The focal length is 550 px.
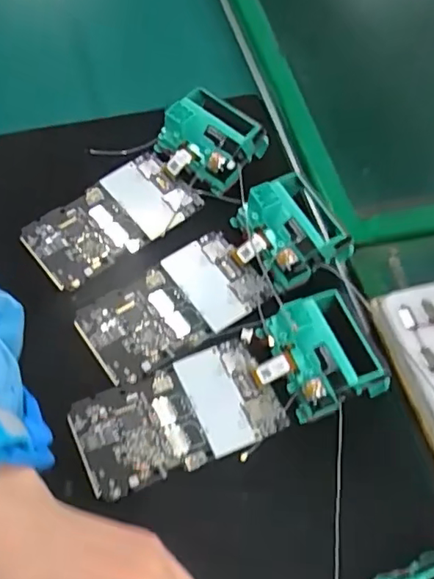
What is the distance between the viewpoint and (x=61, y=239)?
40.5cm

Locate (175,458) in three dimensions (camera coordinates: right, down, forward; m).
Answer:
(-0.027, 0.107, 0.342)

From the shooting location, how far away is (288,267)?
388 millimetres

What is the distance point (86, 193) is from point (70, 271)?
66 millimetres

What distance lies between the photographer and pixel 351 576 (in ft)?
1.07

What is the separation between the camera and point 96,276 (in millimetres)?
399

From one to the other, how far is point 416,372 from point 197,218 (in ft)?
0.60

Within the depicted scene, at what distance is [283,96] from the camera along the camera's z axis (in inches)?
22.45

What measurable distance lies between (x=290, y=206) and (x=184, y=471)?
19.9 centimetres

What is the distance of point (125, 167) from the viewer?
445 millimetres

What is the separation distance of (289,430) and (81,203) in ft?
0.74

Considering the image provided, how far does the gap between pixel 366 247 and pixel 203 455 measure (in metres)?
0.20

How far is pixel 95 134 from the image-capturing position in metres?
0.46

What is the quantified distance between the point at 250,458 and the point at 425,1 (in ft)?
1.95

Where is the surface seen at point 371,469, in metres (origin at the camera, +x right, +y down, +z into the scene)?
(0.093, 0.114, 0.360)

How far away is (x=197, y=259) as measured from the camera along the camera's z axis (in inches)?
16.29

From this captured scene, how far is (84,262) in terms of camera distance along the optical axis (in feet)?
1.32

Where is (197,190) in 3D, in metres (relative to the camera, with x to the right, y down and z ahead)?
(-0.018, -0.075, 0.440)
